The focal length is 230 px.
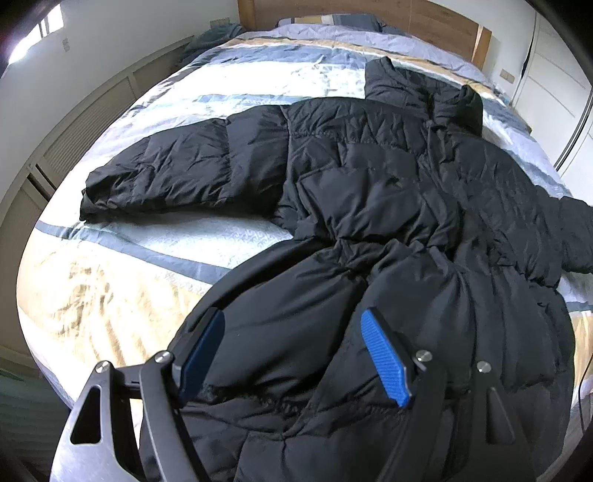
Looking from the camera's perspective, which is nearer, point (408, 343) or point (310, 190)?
point (408, 343)

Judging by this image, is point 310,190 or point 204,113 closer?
point 310,190

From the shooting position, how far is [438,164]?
0.889 ft

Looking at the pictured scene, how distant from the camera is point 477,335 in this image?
130mm

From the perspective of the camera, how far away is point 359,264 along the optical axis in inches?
7.05

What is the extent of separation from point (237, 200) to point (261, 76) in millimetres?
524

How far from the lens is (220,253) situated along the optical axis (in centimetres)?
23.4

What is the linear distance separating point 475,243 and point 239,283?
24.1cm

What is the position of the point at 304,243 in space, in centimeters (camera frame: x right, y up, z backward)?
(0.9, 0.5, -18.6)

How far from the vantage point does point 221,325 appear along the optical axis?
103 millimetres

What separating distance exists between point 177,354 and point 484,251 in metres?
0.28

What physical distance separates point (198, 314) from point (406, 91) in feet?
1.69

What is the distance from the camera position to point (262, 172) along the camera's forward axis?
23.4cm

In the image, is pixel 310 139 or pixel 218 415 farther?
pixel 310 139

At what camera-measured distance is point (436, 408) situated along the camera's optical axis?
0.04 meters

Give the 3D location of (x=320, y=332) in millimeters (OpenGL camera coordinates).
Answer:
(18, -56, -147)

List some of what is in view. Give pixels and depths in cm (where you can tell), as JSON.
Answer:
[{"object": "long black puffer coat", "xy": [389, 207], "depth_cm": 19.0}, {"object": "wooden headboard", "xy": [395, 11]}, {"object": "bed", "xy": [122, 259], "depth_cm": 23.1}]

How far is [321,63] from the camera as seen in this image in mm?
565
